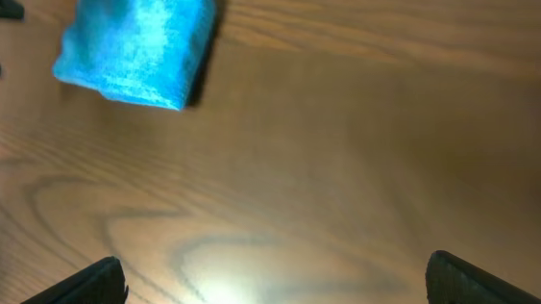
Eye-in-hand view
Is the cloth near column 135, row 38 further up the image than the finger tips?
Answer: Yes.
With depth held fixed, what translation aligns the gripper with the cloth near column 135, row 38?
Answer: Left by 13.5 cm and up by 5.6 cm.
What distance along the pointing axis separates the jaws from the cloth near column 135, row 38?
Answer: About 26.2 cm.
